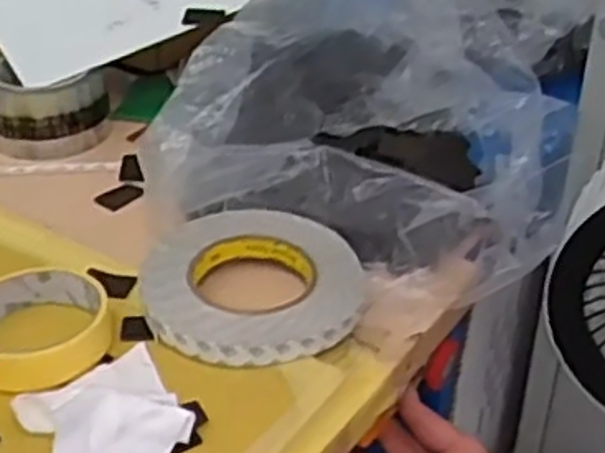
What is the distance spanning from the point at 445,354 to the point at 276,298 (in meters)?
0.14

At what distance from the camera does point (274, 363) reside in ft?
1.85

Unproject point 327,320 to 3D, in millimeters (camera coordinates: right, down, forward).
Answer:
(15, 57, 572)

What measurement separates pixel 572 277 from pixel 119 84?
485mm

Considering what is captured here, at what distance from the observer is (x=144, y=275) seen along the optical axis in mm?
612

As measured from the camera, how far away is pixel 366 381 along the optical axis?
0.55 m

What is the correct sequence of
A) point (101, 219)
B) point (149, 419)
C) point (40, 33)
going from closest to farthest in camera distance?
point (149, 419) < point (101, 219) < point (40, 33)

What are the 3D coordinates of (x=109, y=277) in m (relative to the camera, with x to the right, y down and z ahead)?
(-0.128, 0.034, 0.628)

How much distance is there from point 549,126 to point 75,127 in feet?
1.24

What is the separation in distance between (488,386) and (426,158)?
28.3cm

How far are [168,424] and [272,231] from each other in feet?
0.59

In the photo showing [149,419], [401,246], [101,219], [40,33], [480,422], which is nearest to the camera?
[149,419]

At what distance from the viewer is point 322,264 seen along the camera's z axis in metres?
0.62

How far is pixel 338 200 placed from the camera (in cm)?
64.0

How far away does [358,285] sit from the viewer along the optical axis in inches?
23.54

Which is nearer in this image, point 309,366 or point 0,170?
point 309,366

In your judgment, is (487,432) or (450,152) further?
(487,432)

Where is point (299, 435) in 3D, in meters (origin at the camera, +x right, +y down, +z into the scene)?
(-0.002, 0.115, 0.515)

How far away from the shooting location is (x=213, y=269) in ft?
2.08

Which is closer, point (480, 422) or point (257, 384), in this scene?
point (257, 384)

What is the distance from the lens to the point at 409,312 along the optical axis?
61.2 cm

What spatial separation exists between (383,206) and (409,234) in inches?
1.03

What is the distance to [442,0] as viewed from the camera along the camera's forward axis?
71.9cm
